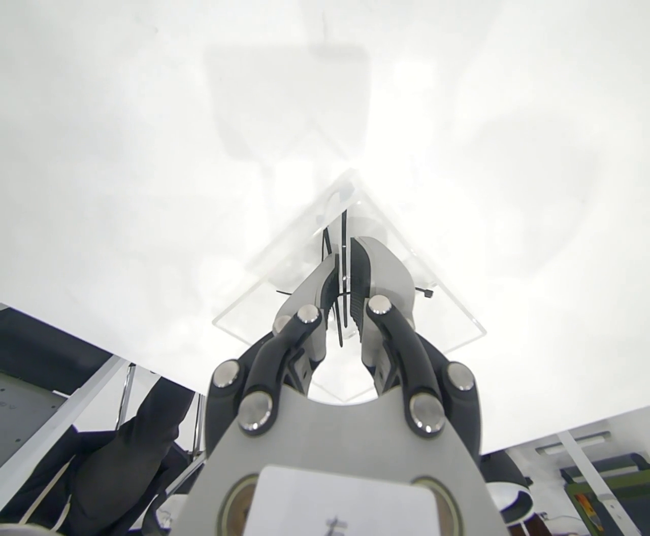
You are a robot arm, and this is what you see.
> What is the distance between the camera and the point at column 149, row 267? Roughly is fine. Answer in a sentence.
The point at column 149, row 267 sits 0.14 m from the camera.
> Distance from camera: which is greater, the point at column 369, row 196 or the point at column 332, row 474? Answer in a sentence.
Out of the point at column 369, row 196 and the point at column 332, row 474, the one further from the camera is the point at column 369, row 196.
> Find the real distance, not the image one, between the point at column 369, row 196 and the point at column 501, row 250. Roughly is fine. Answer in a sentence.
The actual distance between the point at column 369, row 196 and the point at column 501, row 250 is close to 0.08 m.
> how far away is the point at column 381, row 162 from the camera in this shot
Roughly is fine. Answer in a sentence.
Judging by eye, the point at column 381, row 162 is 0.11 m from the camera.
